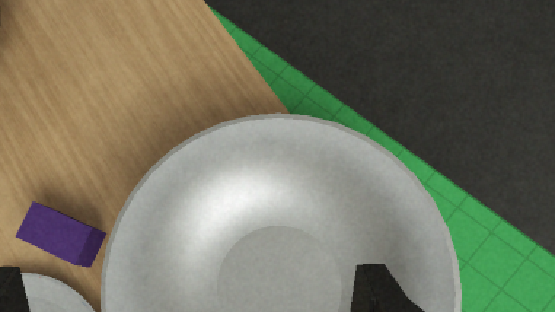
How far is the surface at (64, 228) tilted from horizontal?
about 0°
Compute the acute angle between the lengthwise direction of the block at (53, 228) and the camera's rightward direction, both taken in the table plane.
about 23°
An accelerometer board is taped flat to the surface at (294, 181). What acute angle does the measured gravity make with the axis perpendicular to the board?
about 38°
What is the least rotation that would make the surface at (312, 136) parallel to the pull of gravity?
about 24°
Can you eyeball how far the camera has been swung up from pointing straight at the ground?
about 17°
